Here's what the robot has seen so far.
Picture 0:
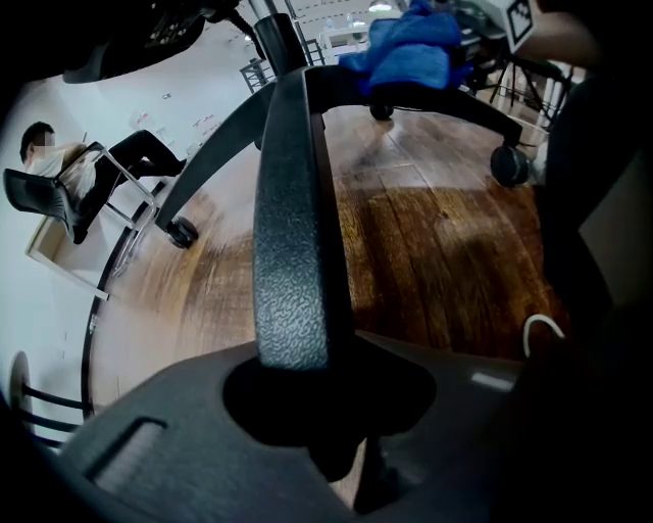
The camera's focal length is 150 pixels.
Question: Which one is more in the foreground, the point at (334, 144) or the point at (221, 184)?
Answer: point at (334, 144)

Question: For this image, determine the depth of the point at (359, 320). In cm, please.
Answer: 13.2

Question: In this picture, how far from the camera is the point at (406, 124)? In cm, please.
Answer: 30.7

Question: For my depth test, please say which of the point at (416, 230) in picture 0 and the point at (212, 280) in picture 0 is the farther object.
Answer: point at (212, 280) in picture 0

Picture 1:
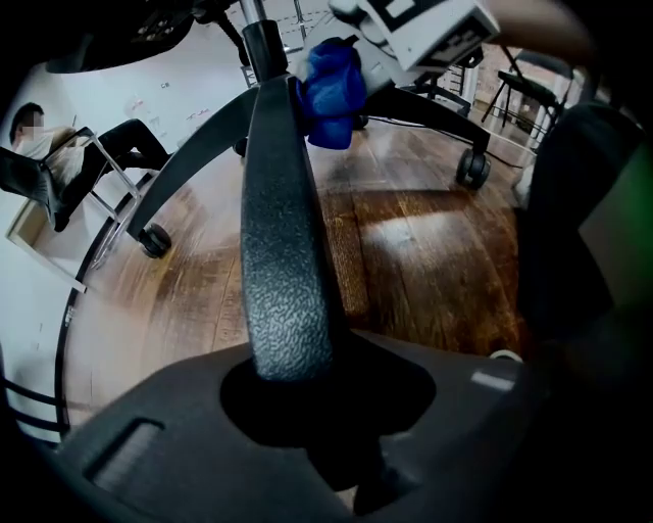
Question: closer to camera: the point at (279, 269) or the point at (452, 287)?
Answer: point at (279, 269)

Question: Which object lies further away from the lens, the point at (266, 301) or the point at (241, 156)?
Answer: point at (241, 156)

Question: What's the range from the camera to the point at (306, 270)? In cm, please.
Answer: 6.5

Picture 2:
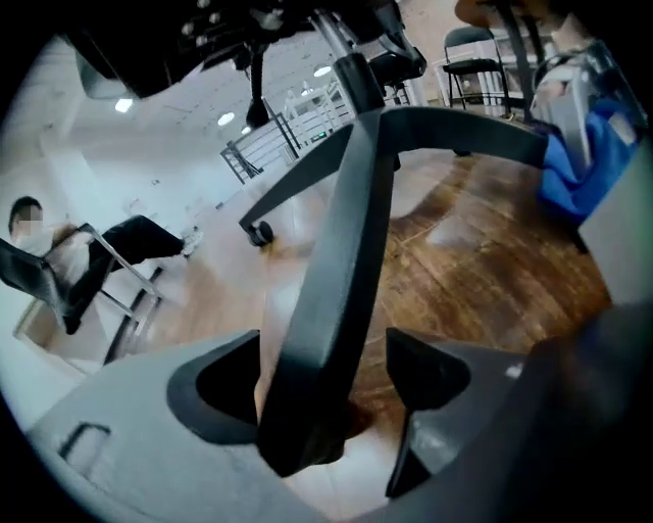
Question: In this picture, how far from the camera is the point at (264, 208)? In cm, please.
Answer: 30.1

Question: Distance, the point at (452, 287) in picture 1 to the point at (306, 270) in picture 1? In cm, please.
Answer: 15.5

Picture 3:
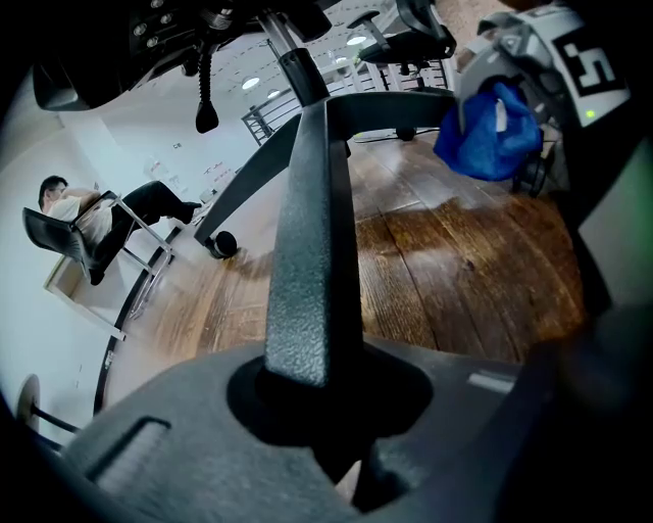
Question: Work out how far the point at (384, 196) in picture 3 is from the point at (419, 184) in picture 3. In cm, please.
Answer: 6.8

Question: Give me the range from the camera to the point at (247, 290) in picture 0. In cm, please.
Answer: 18.0

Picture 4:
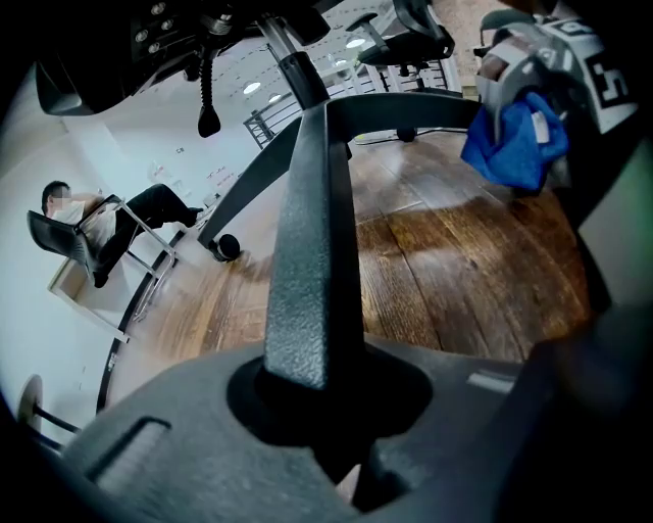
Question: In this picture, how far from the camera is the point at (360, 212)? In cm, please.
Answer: 24.3

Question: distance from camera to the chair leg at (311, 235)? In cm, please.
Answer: 7.5

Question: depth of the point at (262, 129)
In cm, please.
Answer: 271.6

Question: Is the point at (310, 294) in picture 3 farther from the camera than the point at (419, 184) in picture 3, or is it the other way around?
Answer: point at (419, 184) in picture 3

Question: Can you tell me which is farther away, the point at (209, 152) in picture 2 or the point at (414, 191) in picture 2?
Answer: point at (209, 152) in picture 2

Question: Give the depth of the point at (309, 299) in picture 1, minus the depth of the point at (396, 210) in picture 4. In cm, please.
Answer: -14.8

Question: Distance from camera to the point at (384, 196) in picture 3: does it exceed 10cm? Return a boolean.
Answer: True

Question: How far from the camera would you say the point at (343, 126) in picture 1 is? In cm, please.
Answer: 12.4

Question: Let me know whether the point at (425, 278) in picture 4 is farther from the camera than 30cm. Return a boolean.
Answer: False

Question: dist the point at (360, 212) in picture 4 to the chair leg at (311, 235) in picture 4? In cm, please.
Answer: 19.0

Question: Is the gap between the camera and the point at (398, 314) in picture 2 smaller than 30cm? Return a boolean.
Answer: True

